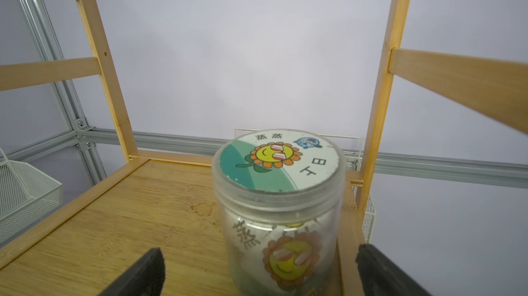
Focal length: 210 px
From the fingertips, the distance to the seed container seen at <276, 215> comes to 2 cm.
